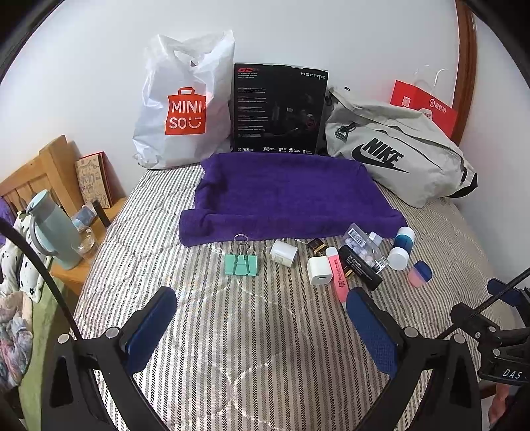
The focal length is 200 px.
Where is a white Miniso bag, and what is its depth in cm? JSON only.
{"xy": [182, 106], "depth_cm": 32.5}
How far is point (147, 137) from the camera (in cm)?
37.1
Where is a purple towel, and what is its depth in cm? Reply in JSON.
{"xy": [288, 196], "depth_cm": 36.7}
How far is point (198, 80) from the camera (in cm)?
31.3
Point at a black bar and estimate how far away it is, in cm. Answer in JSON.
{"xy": [359, 268], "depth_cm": 25.2}
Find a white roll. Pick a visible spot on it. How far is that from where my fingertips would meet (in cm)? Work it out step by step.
Where the fingertips would meet: pixel (261, 283), depth ~ 13.1 cm
White roll: pixel (283, 253), depth ~ 25.3 cm
Forward = object depth - fingertip depth = 25.3 - 13.1 = 12.2 cm
Right of the fingertips ~ 2.8 cm
Down from the fingertips ~ -0.6 cm
Straight-line distance = sqrt(forward**2 + right**2 + down**2) = sqrt(12.2**2 + 2.8**2 + (-0.6)**2) = 12.5 cm
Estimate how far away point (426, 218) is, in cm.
35.7
